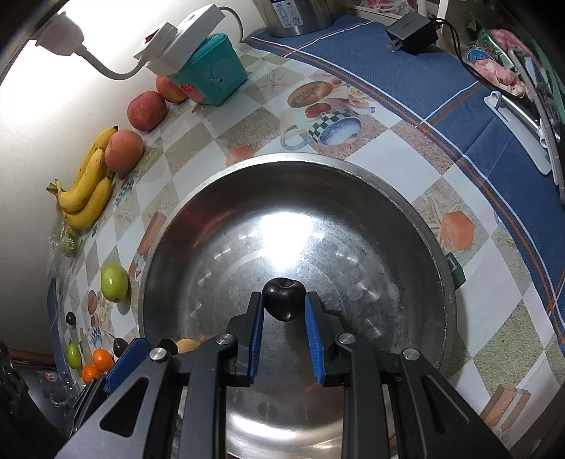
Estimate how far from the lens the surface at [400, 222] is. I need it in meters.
Close to 0.112 meters.
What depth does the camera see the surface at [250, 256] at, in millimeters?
It's about 170 millimeters away.
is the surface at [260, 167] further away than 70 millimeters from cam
Yes.
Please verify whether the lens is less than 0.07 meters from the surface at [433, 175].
No.
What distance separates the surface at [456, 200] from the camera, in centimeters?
It's 12.3 centimeters away.
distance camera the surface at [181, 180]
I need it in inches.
8.7 inches from the camera.
